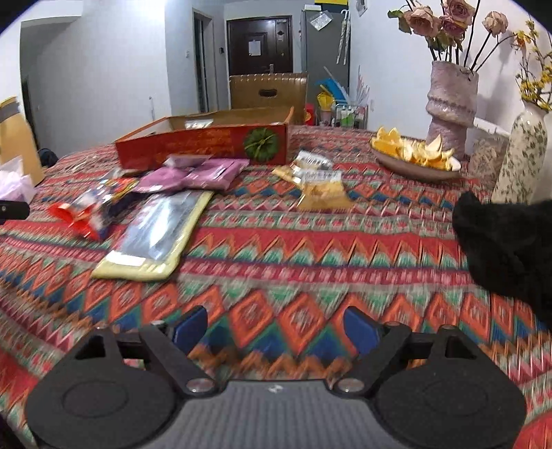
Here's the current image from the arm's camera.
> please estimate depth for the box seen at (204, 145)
Approximately 372 millimetres.
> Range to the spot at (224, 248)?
Approximately 226 millimetres.
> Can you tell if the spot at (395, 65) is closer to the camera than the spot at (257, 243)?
No.
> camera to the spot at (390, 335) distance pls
Approximately 80 millimetres.
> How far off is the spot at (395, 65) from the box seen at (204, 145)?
Approximately 1273 millimetres.
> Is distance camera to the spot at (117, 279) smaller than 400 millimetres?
Yes.
